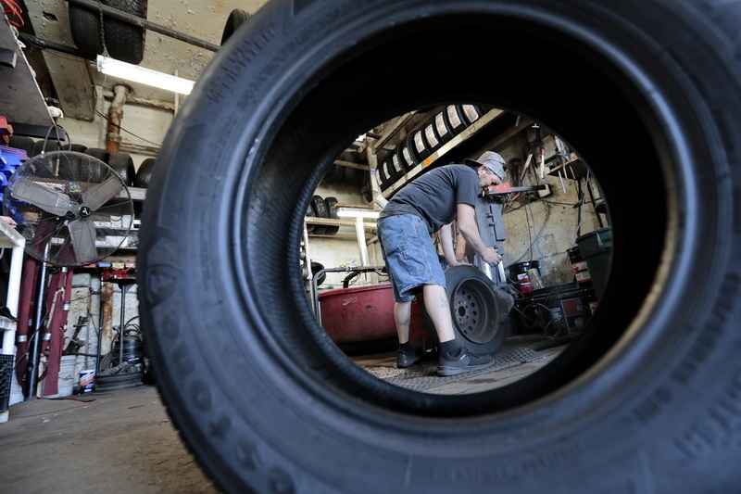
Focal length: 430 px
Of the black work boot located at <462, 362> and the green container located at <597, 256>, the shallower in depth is the black work boot.
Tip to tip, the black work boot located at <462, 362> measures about 0.31 m.
